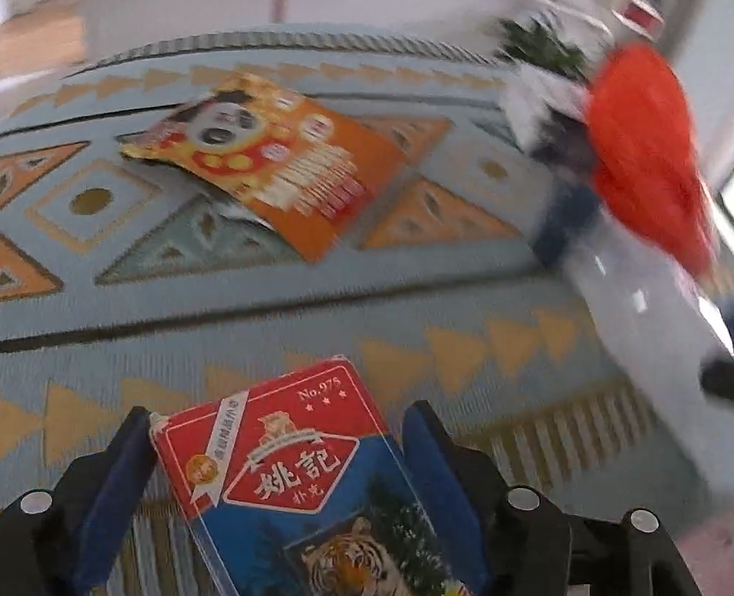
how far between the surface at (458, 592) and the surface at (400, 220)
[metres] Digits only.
0.146
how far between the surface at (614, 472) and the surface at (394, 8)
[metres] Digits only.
1.842
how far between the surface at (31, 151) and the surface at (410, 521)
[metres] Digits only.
0.230
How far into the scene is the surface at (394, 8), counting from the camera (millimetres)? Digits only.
1527
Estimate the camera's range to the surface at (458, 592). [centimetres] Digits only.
9.7
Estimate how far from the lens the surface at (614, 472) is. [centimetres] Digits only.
15.1
